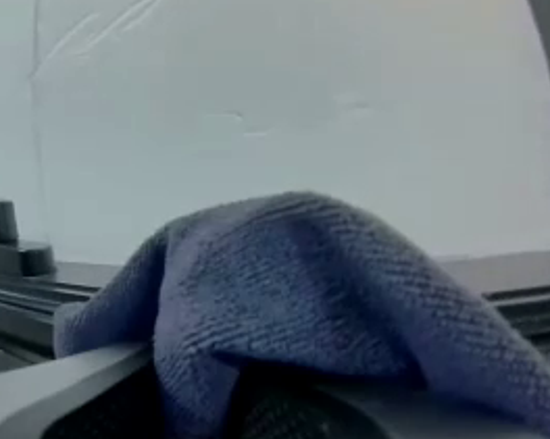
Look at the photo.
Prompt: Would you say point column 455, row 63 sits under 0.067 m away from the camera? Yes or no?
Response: No.

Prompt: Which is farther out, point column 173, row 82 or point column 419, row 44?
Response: The farther one is point column 173, row 82.

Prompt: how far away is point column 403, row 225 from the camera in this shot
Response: The depth is 0.178 m.

